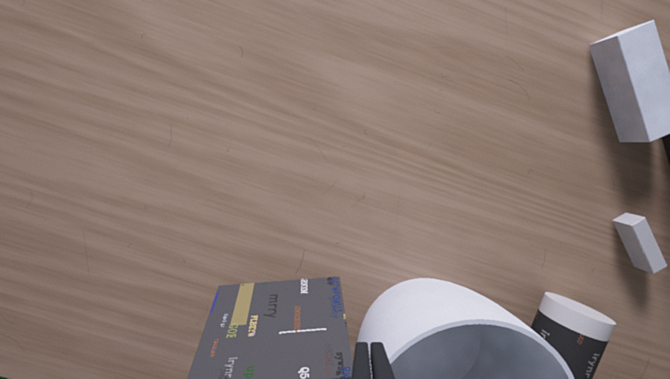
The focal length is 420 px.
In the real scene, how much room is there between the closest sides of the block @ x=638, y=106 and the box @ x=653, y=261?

6.5 centimeters

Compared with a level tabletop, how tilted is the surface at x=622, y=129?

90°

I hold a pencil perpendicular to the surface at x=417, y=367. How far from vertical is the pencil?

0°

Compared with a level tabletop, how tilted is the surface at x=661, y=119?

0°

